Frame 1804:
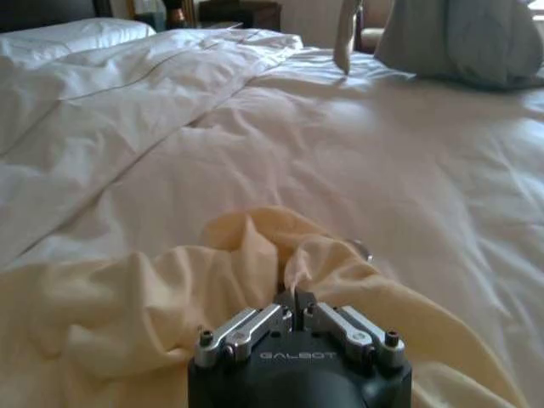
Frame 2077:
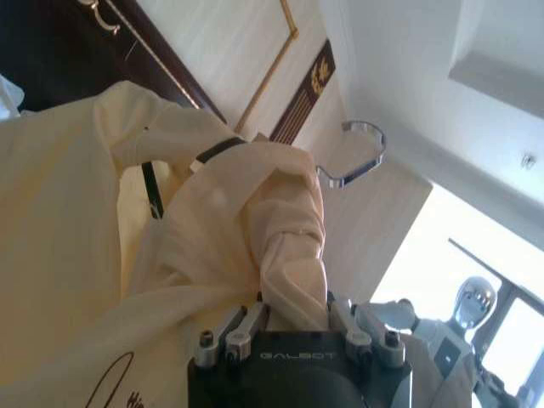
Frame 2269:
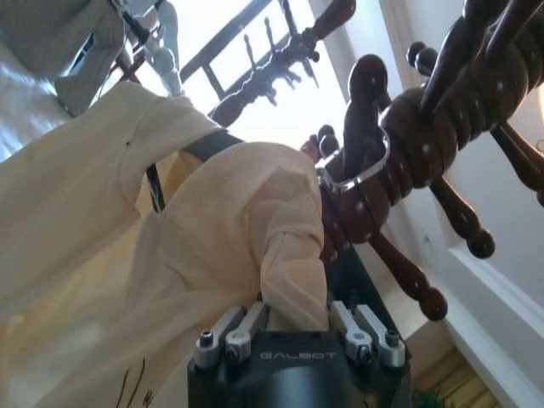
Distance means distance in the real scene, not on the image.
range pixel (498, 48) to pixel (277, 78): 34.9 inches
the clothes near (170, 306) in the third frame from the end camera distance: 8.5 inches
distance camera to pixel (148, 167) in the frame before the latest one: 9.7 inches
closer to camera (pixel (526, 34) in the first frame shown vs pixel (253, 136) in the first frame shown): pixel (253, 136) in the first frame shown
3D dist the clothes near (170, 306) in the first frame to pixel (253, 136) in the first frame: 14.9 inches
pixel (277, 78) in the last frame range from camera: 43.4 inches
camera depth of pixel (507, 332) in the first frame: 10.7 inches
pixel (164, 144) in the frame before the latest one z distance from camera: 9.5 inches
